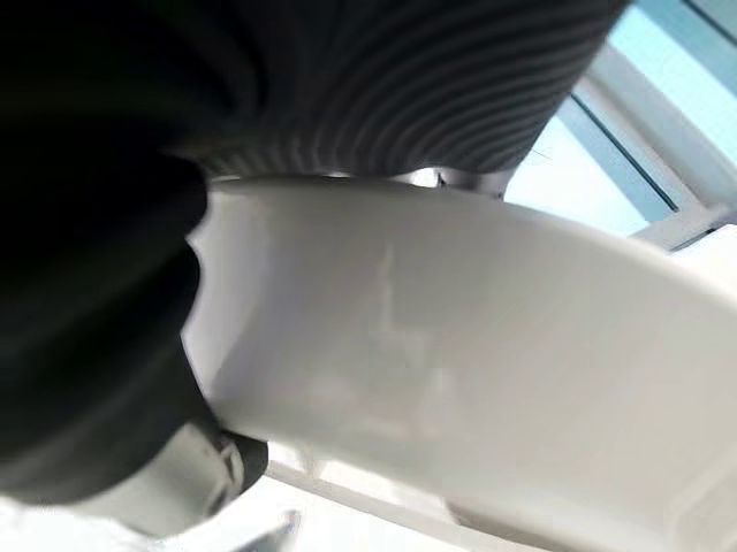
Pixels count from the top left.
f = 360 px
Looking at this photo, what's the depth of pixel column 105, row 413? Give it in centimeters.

6.2

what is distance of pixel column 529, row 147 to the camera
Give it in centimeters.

7.8

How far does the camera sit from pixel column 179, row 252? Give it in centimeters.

6.2

